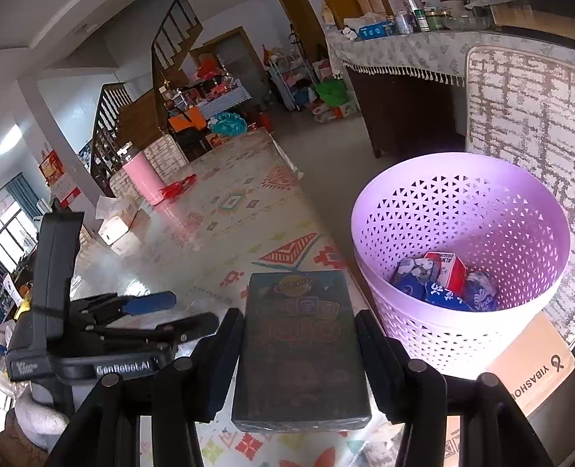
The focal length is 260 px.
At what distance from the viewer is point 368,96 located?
139.6 centimetres

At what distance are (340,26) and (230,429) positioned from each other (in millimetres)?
2933

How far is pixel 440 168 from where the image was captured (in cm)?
26.1

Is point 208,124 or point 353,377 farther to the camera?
point 208,124

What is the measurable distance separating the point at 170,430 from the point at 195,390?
19 millimetres

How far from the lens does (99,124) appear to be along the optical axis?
3183mm

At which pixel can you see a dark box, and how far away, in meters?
(300, 347), 0.098 meters

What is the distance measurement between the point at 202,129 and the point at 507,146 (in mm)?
2879

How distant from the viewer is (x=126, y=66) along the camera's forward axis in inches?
144.03

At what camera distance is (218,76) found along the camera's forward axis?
285.1 cm

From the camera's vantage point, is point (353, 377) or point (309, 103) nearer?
point (353, 377)

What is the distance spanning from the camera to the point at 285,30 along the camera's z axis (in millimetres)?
3718

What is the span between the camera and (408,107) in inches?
50.20

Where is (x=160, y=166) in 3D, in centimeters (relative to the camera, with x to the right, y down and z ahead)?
(-57.0, -30.5, 104.1)

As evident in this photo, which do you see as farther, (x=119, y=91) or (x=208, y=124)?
(x=119, y=91)

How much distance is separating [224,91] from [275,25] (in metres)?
2.409

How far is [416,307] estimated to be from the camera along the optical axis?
5.67 inches

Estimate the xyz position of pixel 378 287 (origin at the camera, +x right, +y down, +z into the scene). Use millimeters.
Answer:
(66, 38, 176)
